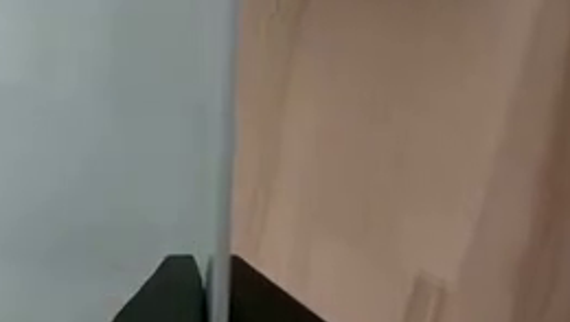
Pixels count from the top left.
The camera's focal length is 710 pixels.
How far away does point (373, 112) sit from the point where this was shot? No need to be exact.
9 in
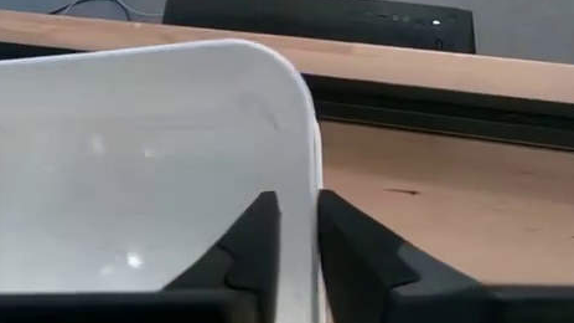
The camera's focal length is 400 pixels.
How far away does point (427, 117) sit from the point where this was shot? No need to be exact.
8 in
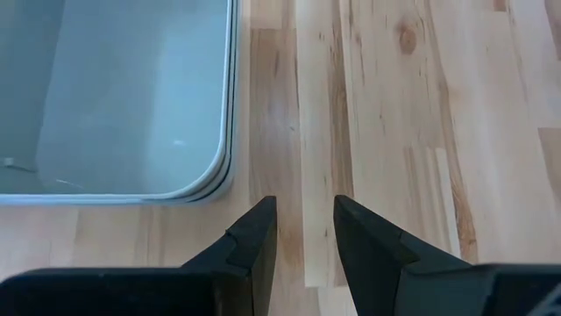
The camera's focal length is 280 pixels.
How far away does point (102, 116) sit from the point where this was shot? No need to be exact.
9 in
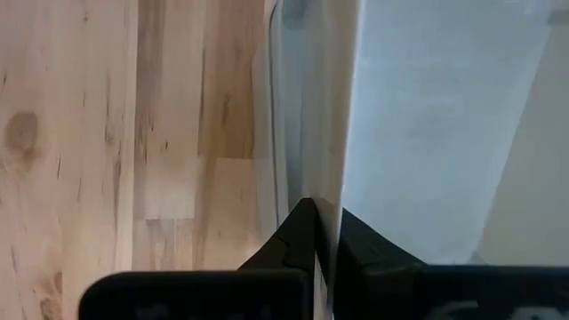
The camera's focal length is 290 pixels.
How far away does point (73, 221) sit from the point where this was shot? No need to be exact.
8 in
